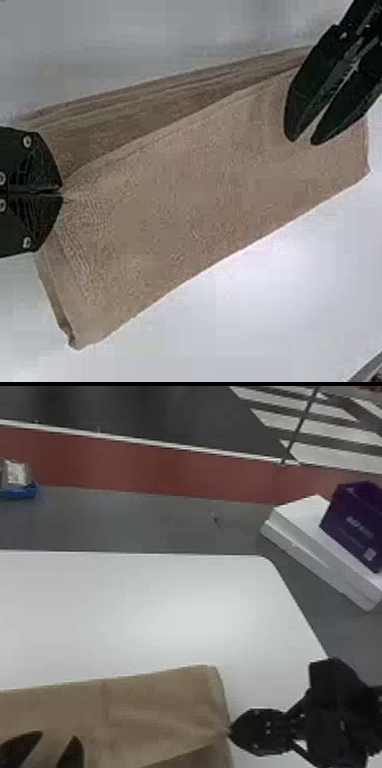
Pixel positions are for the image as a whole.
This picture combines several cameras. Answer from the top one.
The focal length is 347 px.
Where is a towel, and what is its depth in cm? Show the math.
Pixel: (193, 191)
Endpoints: (128, 87), (232, 254)
Apparent size = √((232 − 128)² + (254 − 87)²) = 197 px
True size ≈ 19.0 cm
Distance from the camera = focal length × true size / apparent size = 347 × 19.0 / 197 = 33.5 cm
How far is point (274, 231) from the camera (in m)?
0.405
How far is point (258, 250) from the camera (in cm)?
39.8
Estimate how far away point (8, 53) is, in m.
0.243
